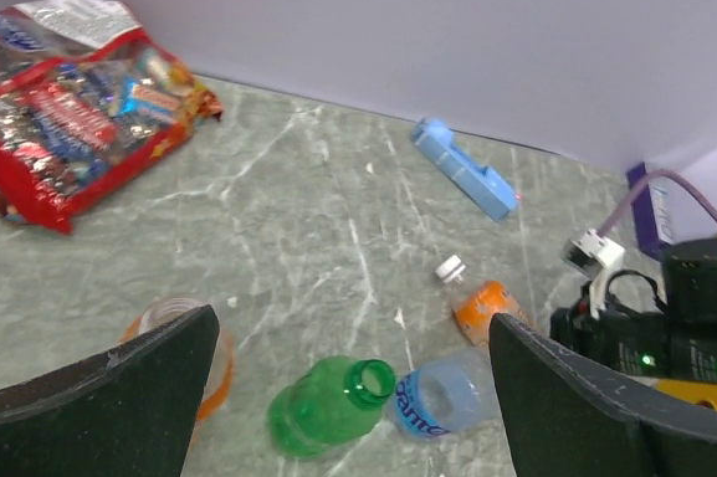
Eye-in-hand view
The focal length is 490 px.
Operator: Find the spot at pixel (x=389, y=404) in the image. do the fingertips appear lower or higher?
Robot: higher
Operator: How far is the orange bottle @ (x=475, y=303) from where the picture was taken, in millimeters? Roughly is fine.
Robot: 503 millimeters
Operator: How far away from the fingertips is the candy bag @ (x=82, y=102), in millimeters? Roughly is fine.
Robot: 380 millimeters
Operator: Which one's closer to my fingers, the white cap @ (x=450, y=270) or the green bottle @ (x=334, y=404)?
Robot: the green bottle
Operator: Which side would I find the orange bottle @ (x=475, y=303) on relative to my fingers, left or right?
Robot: right
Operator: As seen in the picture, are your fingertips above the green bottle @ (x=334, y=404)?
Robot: yes
